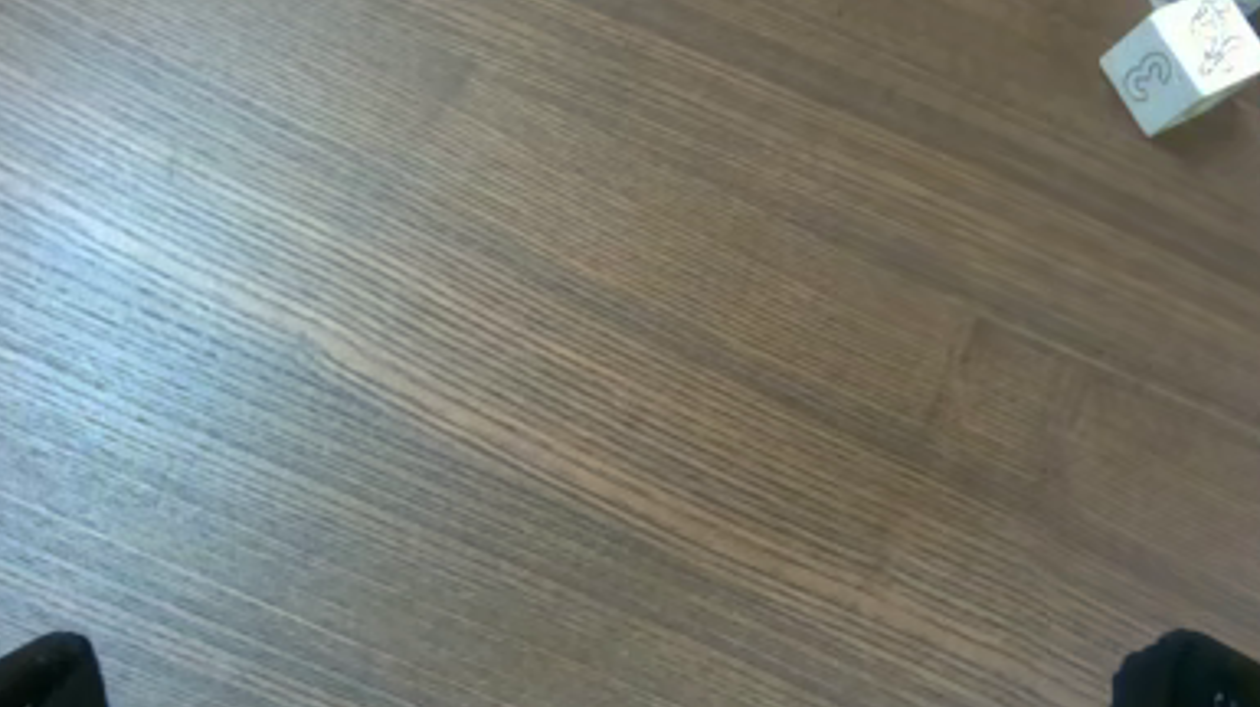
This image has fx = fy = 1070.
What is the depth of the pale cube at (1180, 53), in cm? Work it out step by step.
Real size ~ 3.1 cm
Opposite edges: (1155, 15), (1213, 102)
Size in pixels = sqrt((1213 - 1155)**2 + (102 - 15)**2) = 105 px
Depth = focal length * real size / size in pixels = 1070 * 3.1 / 105 = 31.6 cm
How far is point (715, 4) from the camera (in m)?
0.33
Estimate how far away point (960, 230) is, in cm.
31.9
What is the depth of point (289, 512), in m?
0.27
